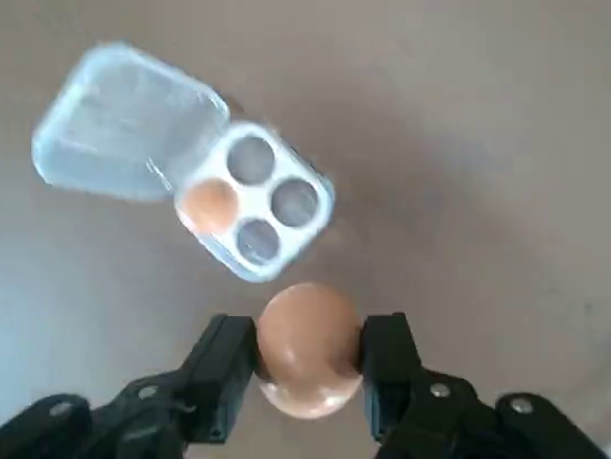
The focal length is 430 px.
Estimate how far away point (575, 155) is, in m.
0.32
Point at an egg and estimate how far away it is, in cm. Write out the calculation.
Pixel: (206, 208)
Edges: (177, 206), (238, 206)
Size in pixels = 238 - 177 = 61 px
Actual size: about 4.4 cm
Distance = focal length * actual size / size in pixels = 430 * 4.4 / 61 = 31.0 cm
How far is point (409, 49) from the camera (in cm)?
32.5
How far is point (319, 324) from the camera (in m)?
0.13
